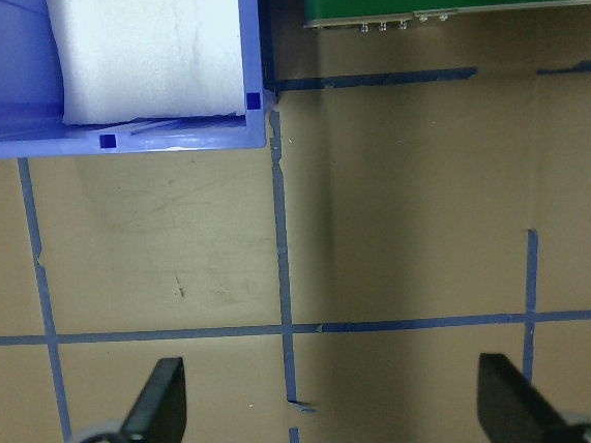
Check whether the foam at column 146, row 16 sits less than 7 inches away from the jaw tips.
no
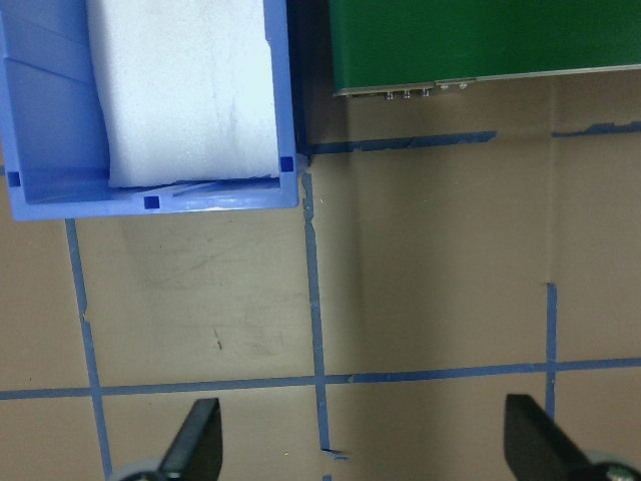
Check whether the foam at column 183, row 65 sits less than 18 inches away from the jaw tips.
yes
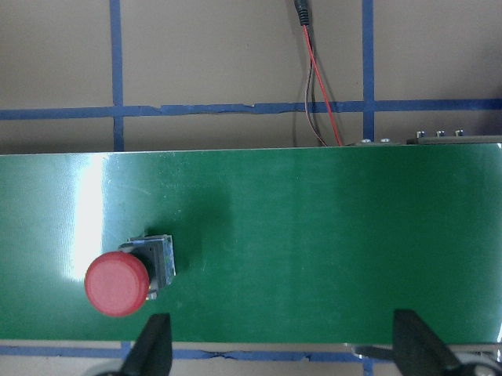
Check whether the red button at column 118, row 282 sits less than 3 inches away from the jaw tips.
no
